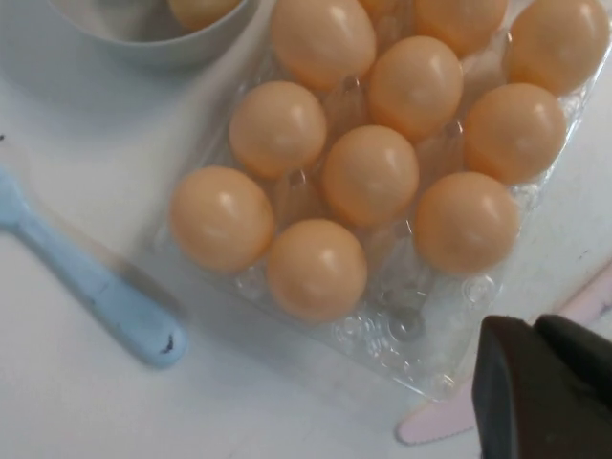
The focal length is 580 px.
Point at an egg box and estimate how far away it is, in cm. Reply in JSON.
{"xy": [400, 133], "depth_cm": 27.5}
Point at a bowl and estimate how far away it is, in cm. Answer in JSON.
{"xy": [139, 31], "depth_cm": 33.7}
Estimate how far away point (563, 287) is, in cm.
29.4
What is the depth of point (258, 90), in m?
0.27
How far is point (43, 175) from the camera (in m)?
0.33
